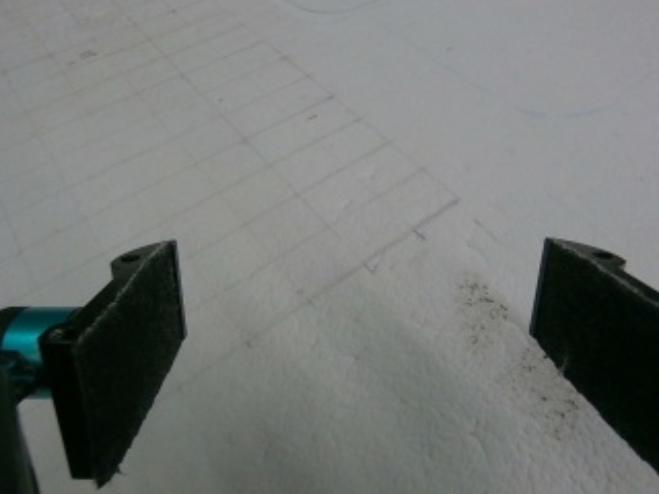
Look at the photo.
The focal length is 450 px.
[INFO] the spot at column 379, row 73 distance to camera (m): 0.218
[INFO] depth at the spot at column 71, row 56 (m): 0.224
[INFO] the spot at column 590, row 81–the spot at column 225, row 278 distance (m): 0.194
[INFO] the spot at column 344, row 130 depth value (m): 0.194
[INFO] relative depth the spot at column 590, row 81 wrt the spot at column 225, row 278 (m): 0.065
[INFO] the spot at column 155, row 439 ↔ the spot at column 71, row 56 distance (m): 0.203
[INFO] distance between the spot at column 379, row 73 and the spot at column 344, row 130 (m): 0.045
